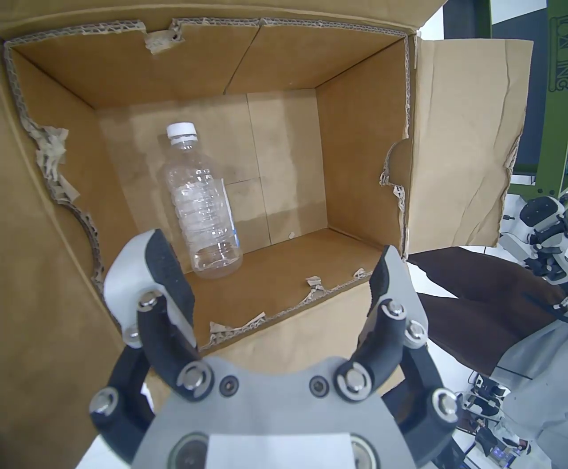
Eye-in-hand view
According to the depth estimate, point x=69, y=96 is 6 inches from the camera.
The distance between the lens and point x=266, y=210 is 13 inches.
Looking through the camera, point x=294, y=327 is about 8 inches away.
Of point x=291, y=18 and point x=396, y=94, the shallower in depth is point x=291, y=18.
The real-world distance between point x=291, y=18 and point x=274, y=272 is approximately 9 inches.
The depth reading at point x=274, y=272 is 11 inches.
